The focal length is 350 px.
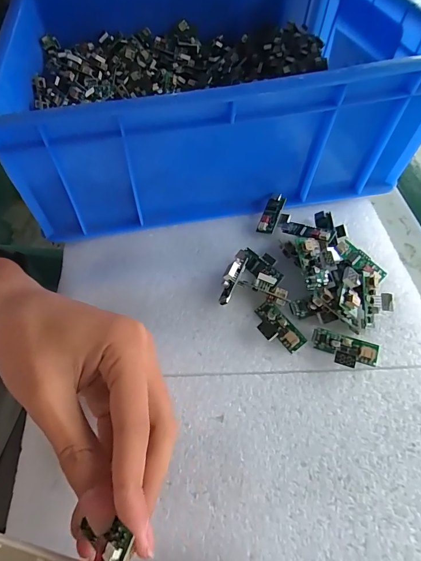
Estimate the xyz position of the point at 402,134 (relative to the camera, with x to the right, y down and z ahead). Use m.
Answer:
(0.147, -0.117, 0.282)

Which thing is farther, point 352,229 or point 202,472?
point 352,229

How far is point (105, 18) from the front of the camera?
33.5 centimetres

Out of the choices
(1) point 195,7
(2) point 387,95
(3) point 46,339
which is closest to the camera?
(3) point 46,339

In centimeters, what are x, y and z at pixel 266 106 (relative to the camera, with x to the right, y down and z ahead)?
(3.5, -11.4, 22.0)

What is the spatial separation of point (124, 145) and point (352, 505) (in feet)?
0.82

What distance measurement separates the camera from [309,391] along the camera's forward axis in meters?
0.24

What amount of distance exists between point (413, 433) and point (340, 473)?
1.98 inches

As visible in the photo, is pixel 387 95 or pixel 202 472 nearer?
pixel 202 472

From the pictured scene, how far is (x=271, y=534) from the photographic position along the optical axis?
0.20 metres

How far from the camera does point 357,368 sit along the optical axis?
24.6cm

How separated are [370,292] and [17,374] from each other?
22.9cm

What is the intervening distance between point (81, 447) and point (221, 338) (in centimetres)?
11.8

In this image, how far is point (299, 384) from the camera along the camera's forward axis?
0.783 feet

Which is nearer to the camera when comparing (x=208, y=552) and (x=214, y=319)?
(x=208, y=552)

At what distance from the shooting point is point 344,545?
7.92 inches

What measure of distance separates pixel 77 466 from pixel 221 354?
115 mm

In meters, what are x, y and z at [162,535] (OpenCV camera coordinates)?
(-0.027, 0.131, 0.195)

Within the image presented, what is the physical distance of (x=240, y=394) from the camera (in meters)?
0.23

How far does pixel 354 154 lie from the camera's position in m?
0.31

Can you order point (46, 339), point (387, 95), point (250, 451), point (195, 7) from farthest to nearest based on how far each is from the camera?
point (195, 7) → point (387, 95) → point (250, 451) → point (46, 339)

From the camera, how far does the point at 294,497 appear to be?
210mm

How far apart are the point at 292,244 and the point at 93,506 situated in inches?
8.49
